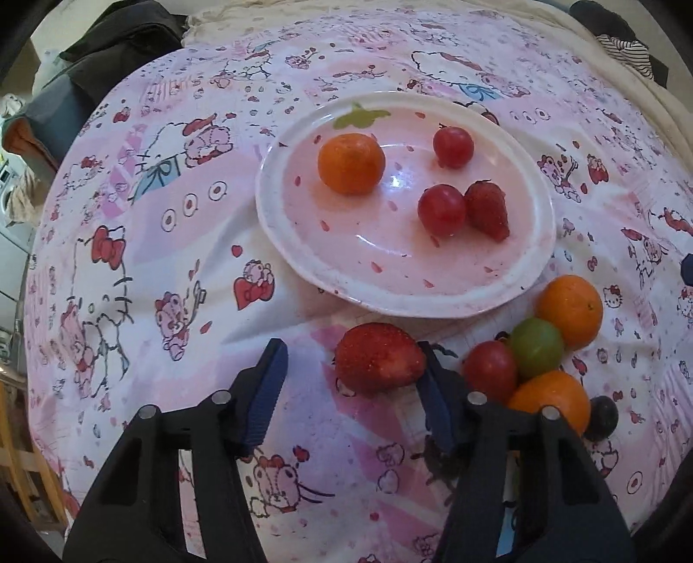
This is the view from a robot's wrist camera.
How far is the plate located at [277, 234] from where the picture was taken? 5.3 in
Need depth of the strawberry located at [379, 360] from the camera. 3.8 in
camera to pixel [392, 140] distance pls 7.8 in
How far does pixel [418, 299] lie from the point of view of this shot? 4.8 in
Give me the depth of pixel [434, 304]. 4.6 in
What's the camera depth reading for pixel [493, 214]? 5.6 in
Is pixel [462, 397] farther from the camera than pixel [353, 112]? No
